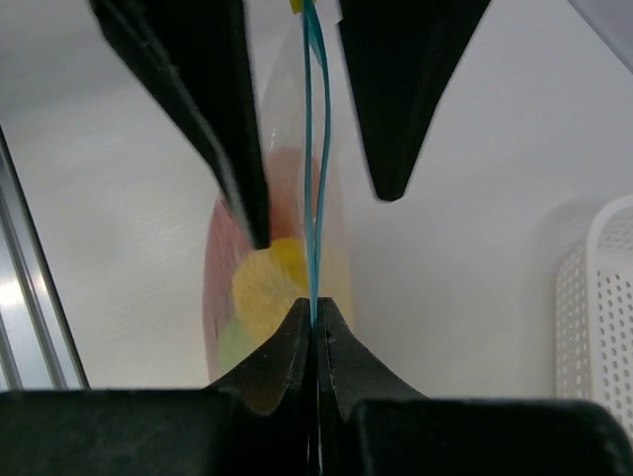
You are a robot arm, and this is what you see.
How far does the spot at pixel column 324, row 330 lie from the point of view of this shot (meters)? 0.111 m
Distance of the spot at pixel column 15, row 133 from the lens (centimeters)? 43.4 cm
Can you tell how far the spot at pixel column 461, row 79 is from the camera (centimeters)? 51.9 cm
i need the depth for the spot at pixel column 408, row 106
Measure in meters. 0.114 m
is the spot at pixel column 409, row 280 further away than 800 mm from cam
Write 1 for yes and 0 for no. 0
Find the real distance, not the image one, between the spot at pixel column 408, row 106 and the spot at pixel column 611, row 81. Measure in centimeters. 57.8 cm
